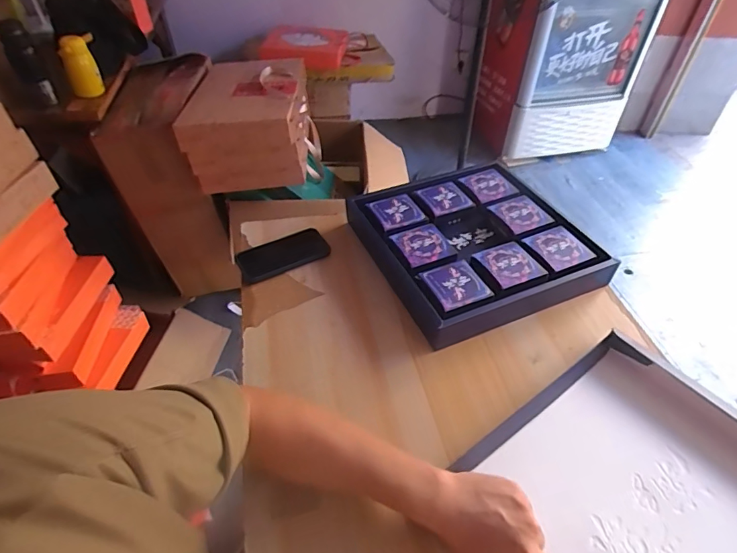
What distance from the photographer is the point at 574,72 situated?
243.1 cm

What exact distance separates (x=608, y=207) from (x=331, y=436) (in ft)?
7.98

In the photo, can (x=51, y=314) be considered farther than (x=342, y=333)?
Yes

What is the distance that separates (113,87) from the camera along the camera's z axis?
4.241 ft

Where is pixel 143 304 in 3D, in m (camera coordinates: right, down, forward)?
(-0.847, 0.105, 1.726)

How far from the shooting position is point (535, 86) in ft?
7.92

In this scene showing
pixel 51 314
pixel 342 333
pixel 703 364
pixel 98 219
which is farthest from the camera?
pixel 98 219

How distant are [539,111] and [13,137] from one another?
7.732 ft

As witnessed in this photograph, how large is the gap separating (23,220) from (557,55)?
2.38m

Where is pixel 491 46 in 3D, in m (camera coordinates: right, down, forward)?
(0.693, -1.294, 2.574)

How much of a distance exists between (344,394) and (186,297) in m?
1.32

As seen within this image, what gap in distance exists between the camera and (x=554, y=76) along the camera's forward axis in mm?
2398

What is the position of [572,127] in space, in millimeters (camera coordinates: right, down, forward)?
(1154, -842, 2591)

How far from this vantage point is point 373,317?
2.479 feet

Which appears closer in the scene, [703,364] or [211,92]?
[211,92]

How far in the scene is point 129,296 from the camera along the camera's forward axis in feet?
5.66

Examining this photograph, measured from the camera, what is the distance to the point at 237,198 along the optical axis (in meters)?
1.45

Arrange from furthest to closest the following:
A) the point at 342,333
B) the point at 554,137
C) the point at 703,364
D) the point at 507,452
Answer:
the point at 554,137 > the point at 703,364 > the point at 342,333 > the point at 507,452

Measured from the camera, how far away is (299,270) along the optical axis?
0.80 metres

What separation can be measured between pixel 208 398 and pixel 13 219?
0.88m

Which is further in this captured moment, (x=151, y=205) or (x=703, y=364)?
(x=703, y=364)

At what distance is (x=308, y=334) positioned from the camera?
70.6 cm

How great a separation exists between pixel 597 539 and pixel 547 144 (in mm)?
2502
